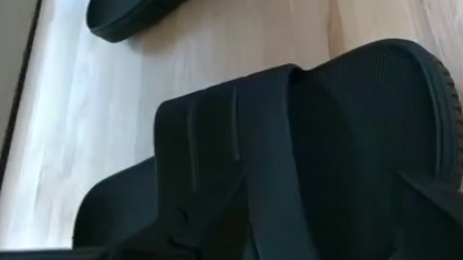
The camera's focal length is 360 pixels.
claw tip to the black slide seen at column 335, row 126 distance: 1.7in
